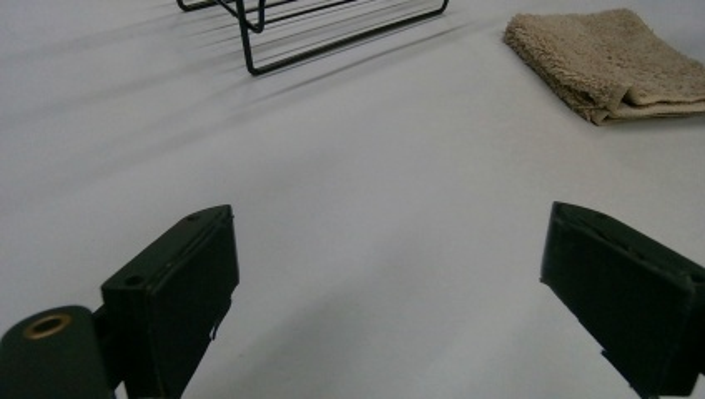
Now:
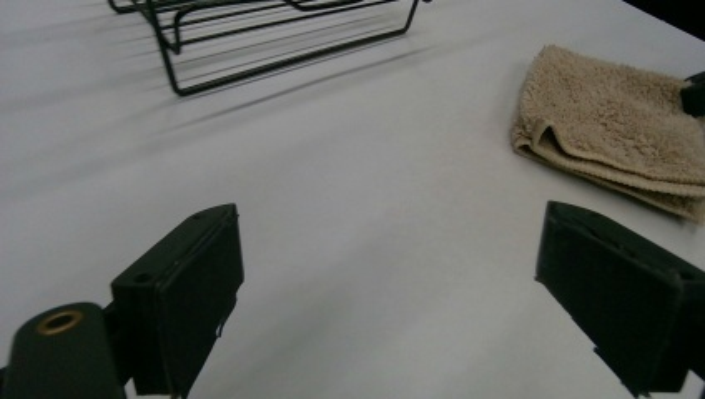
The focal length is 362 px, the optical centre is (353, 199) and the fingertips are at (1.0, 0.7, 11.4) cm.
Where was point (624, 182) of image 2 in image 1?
[677, 111]
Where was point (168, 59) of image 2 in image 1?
[248, 41]
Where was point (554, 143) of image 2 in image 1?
[626, 101]
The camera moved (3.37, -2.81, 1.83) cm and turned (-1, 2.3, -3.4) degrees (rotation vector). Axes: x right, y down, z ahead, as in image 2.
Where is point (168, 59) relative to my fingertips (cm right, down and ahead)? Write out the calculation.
Match in image 1: (248, 41)
Lens distortion: small
With the camera's turn undone = (248, 41) rotated by (1, -2.3, 3.4) degrees = (241, 25)
Shift in x = 241 - 168 = 73 px
Pixels from centre = 241 - 353 = -112 px
Depth = (focal length · move right - pixels from centre · move ahead) / shift = (362 · 3.37 - (-112) · 1.83) / 73 = (1219.94 - (-204.96)) / 73 = 1424.9 / 73 = 19.5 cm
Right of the camera ≈ -10.0 cm
Down from the camera ≈ -7.7 cm
Offset = (right, down, depth) - fingertips = (-10.0, -7.7, 19.5) - (1.0, 0.7, 11.4) = (-11.0, -8.4, 8.1) cm
Is that point where the fingertips would close? no
